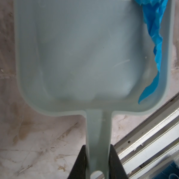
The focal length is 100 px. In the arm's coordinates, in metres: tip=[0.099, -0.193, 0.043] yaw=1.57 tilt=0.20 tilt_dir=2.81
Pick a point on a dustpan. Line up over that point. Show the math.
Dustpan: pixel (79, 54)
Going straight down, the gripper lands at: (95, 152)
Gap right in the picture ~ -0.014 m
Gap up in the picture ~ 0.083 m
Picture right, in the arm's axes = (cos(yaw), sin(yaw)) = (cos(1.57), sin(1.57)) = (0.001, 1.000)
Picture up, in the arm's axes = (-sin(yaw), cos(yaw)) = (-1.000, 0.001)
Move = gap right * picture right + gap up * picture up = -0.014 * (0.001, 1.000) + 0.083 * (-1.000, 0.001) = (-0.083, -0.014) m
New position = tip + move = (0.099, -0.193) + (-0.083, -0.014) = (0.016, -0.207) m
Distance to move = sqrt((-0.083)**2 + (-0.014)**2) = 0.084 m
Lined up before the move (within 0.02 m)? 0.084 >= 0.02, so no
